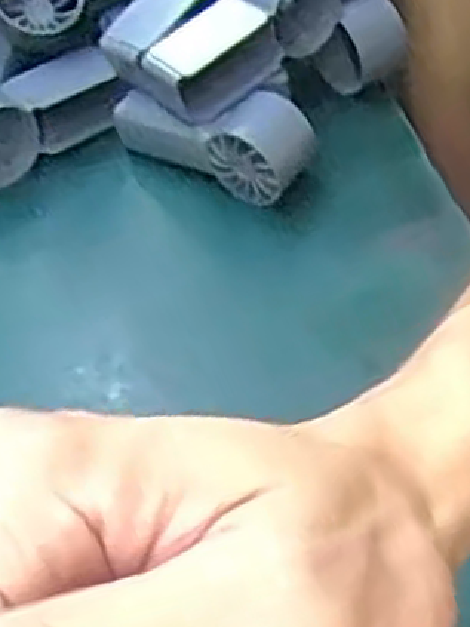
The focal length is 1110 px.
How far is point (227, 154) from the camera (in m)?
0.477
